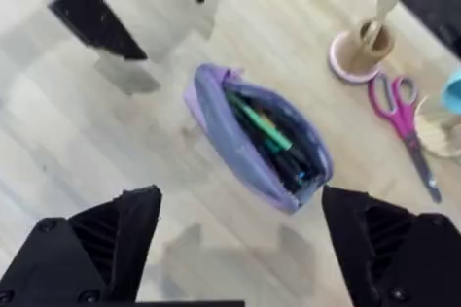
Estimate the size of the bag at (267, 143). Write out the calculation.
Physical size ~ 20.6 cm
Endpoints: (195, 72), (314, 190)
Size in the image = sqrt((314 - 195)**2 + (190 - 72)**2) = 168 px
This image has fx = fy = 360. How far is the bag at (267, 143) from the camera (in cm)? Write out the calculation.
Depth = focal length * physical size / size in the image = 360 * 20.6 / 168 = 44.1 cm
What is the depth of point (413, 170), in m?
0.52
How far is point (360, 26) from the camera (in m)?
0.47
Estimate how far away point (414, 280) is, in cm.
11.2
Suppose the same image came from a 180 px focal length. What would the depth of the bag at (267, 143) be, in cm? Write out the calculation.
Depth = focal length * physical size / size in the image = 180 * 20.6 / 168 = 22.1 cm
